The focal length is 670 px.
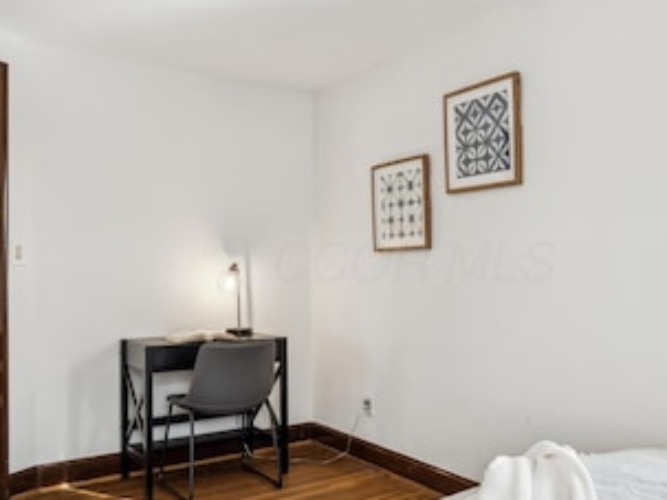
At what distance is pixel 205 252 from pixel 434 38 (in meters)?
1.82

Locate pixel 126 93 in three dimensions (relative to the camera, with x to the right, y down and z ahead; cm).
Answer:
(-112, -86, 387)

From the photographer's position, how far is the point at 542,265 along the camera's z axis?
269 centimetres

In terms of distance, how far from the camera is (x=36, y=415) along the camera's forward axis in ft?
11.8

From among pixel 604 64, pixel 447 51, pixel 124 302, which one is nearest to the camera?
pixel 604 64

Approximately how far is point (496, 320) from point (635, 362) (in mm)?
754

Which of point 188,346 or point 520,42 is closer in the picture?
point 520,42

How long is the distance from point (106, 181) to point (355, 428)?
197cm

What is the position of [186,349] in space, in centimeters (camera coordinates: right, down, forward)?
(-74, 51, 354)

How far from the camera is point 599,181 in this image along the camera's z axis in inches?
95.7

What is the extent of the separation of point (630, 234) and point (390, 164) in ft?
5.15

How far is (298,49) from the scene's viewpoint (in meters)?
3.55

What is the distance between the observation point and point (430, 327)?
11.0 feet

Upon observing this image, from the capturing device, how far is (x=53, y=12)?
3169mm

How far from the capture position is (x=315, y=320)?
14.3 ft

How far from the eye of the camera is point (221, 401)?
3.34 metres

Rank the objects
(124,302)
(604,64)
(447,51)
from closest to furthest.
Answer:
(604,64) → (447,51) → (124,302)

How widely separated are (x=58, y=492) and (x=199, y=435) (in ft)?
2.46

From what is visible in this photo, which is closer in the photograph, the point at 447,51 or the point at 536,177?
the point at 536,177

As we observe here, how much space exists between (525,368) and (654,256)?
79 cm

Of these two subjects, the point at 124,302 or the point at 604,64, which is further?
the point at 124,302

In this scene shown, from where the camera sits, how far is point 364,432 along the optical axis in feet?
12.7

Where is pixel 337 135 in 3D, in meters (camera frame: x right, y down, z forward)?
(0.05, -0.71, 4.18)
